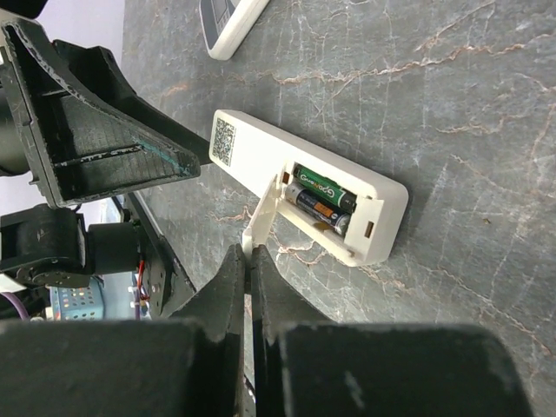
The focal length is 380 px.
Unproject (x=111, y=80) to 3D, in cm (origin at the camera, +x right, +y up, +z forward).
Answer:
(-12.1, 9.3, 26.4)

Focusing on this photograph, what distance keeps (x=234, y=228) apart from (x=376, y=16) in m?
0.166

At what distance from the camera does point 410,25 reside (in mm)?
150

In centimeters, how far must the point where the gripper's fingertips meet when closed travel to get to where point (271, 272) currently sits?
3.8

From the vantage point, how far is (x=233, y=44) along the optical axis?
25.2 cm

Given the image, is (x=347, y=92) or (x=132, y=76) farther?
(x=132, y=76)

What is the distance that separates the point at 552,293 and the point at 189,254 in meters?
0.290

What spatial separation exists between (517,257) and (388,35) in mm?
99

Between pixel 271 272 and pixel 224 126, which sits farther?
pixel 224 126

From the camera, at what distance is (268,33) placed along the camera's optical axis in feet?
0.755

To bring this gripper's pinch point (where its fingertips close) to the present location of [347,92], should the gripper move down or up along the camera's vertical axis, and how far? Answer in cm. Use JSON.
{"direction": "up", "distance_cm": 7.2}

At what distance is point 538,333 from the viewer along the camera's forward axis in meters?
0.118

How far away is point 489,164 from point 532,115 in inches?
0.74

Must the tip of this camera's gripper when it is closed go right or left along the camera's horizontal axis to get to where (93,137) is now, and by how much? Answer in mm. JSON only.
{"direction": "left", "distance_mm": 97}

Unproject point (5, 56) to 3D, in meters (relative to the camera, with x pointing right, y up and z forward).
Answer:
(-0.146, 0.082, 0.191)

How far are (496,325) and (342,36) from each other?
0.137 meters

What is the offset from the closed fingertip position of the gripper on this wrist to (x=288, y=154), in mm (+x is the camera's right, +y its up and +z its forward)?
(17, 44, 36)

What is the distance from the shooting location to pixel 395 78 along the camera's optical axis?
15.7cm

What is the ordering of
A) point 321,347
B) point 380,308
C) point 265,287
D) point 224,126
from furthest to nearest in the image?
1. point 224,126
2. point 380,308
3. point 265,287
4. point 321,347

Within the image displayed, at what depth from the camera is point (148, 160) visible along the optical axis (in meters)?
0.218

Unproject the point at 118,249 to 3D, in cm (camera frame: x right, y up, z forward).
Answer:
(-18.8, -4.9, 43.1)

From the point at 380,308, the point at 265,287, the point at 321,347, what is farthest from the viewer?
the point at 380,308

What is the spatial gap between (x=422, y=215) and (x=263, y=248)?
63 mm

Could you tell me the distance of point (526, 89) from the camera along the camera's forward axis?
4.66 inches

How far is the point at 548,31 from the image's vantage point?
0.372 feet

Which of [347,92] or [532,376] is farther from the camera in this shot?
[347,92]

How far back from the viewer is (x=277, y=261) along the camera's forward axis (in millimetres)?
232
